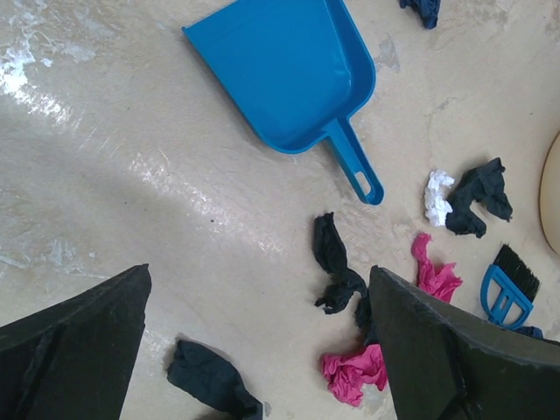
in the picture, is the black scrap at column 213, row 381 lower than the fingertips Yep
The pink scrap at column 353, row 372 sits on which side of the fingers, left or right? Right
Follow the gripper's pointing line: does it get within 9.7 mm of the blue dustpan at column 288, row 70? Nope
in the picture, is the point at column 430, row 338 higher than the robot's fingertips Nope
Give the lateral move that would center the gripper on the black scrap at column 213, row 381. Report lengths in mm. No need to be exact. 42 mm to the left
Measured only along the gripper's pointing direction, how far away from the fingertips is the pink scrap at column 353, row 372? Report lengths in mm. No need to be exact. 32 mm
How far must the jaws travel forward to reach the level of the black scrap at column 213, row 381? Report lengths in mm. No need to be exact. 13 mm
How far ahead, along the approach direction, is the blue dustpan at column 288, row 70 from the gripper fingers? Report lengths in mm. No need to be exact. 191 mm
